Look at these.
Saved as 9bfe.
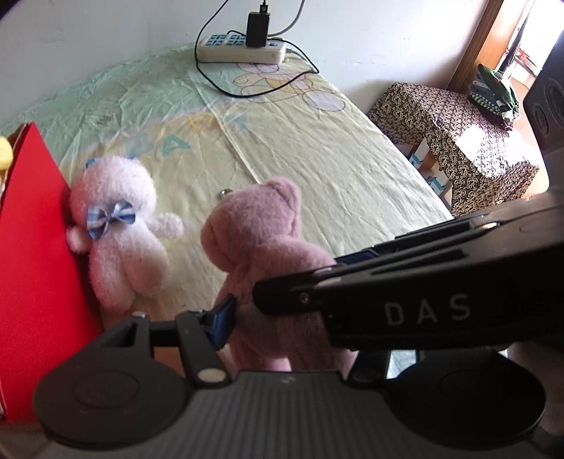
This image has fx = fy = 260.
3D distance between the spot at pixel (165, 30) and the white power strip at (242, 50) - 21 cm
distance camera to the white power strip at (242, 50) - 38 cm
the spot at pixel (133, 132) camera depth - 28 cm
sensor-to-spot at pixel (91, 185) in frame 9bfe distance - 15 cm
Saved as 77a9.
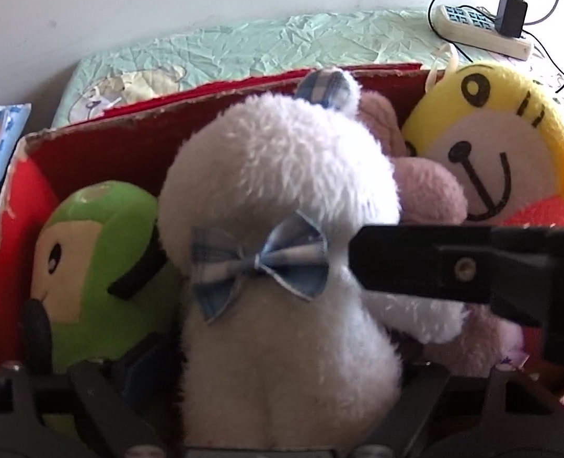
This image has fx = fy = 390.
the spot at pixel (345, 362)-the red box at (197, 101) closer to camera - the spot at pixel (345, 362)
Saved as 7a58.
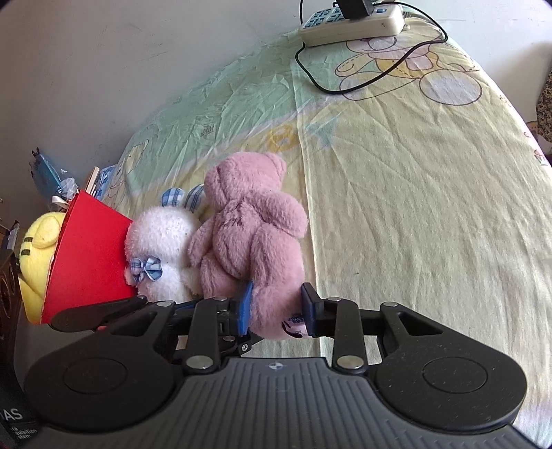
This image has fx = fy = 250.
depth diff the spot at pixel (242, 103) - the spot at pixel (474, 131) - 20 cm
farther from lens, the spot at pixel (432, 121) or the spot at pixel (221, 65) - the spot at pixel (221, 65)
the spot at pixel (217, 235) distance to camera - 18 cm
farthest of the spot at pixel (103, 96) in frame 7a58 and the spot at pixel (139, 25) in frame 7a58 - the spot at pixel (103, 96) in frame 7a58
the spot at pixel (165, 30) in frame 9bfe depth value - 38 cm
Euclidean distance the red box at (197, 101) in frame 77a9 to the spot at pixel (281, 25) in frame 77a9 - 44 cm
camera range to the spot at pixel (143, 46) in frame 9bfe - 39 cm
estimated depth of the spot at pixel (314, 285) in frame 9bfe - 10 cm
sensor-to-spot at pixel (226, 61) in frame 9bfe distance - 40 cm
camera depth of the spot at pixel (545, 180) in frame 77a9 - 14 cm
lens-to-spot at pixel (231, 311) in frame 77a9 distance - 10 cm
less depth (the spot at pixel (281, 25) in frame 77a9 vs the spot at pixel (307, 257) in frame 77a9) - the spot at pixel (307, 257) in frame 77a9
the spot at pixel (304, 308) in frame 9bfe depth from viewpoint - 10 cm
